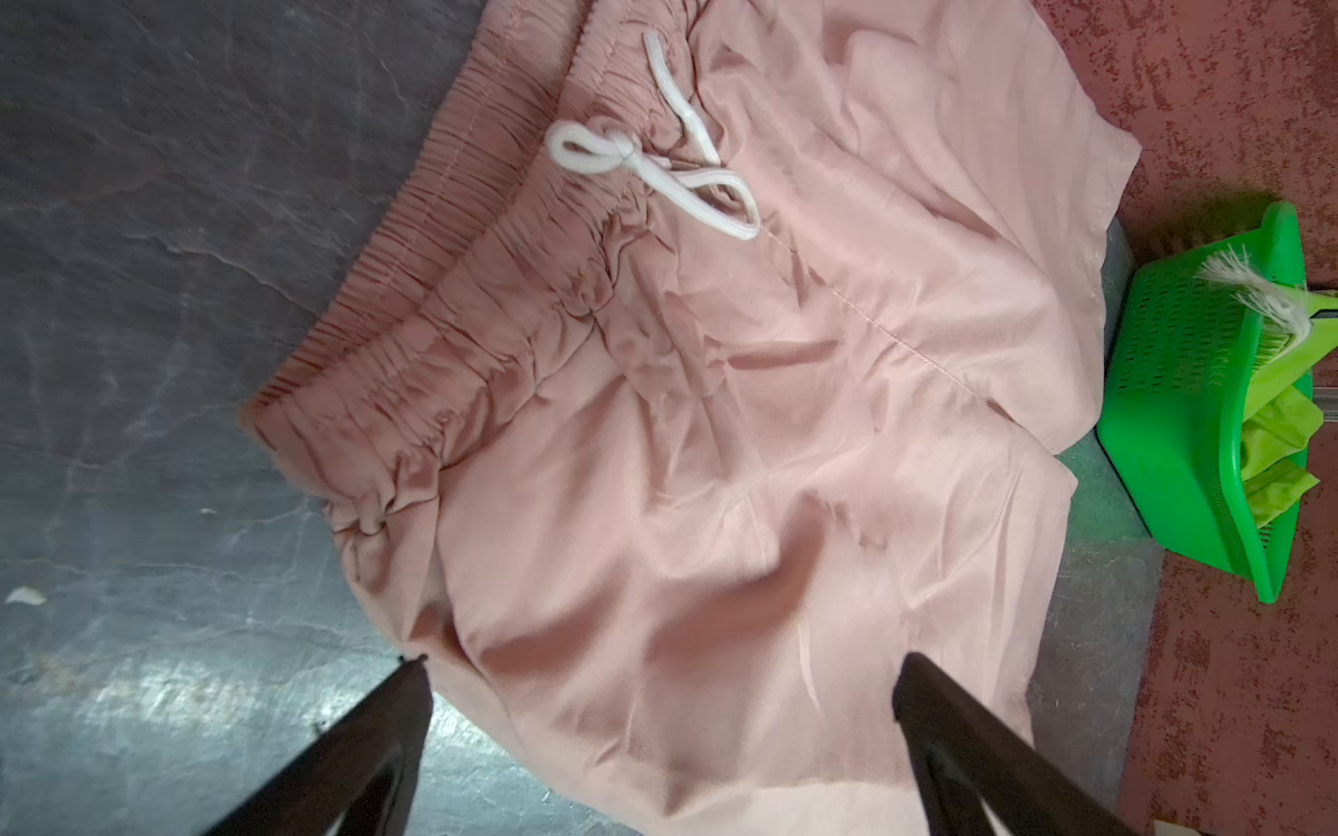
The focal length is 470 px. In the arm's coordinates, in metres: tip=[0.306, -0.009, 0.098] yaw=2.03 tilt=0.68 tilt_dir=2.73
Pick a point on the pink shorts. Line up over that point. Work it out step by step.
Pink shorts: pixel (736, 552)
Spot straight below the gripper: (545, 573)
Gap right in the image ≈ 0.082 m
Gap up in the image ≈ -0.008 m, after correcting for the viewing angle (in raw pixels, the point is above the landing spot)
Image right, in the arm's axes = (cos(yaw), sin(yaw)) = (cos(2.03), sin(2.03)) = (-0.443, 0.896)
Image up, in the arm's axes = (-sin(yaw), cos(yaw)) = (-0.896, -0.443)
Move = gap right × image right + gap up × image up = 0.082 × (-0.443, 0.896) + (-0.008) × (-0.896, -0.443) = (-0.029, 0.077) m
New position = tip + move = (0.306, -0.009) + (-0.029, 0.077) = (0.277, 0.068) m
Distance to move = √((-0.029)² + 0.077²) = 0.082 m
Lined up before moving (within 0.02 m)? 0.082 ≥ 0.02, so no
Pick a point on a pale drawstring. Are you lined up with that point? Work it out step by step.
Pale drawstring: pixel (587, 152)
Spot straight below the gripper: (545, 573)
Gap right in the image ≈ 0.015 m
Gap up in the image ≈ 0.127 m
Image right, in the arm's axes = (cos(yaw), sin(yaw)) = (cos(2.03), sin(2.03)) = (-0.443, 0.896)
Image up, in the arm's axes = (-sin(yaw), cos(yaw)) = (-0.896, -0.443)
Move = gap right × image right + gap up × image up = 0.015 × (-0.443, 0.896) + 0.127 × (-0.896, -0.443) = (-0.120, -0.043) m
New position = tip + move = (0.306, -0.009) + (-0.120, -0.043) = (0.186, -0.052) m
Distance to move = √((-0.120)² + (-0.043)²) = 0.127 m
Lined up (within 0.02 m)? 0.127 ≥ 0.02, so no
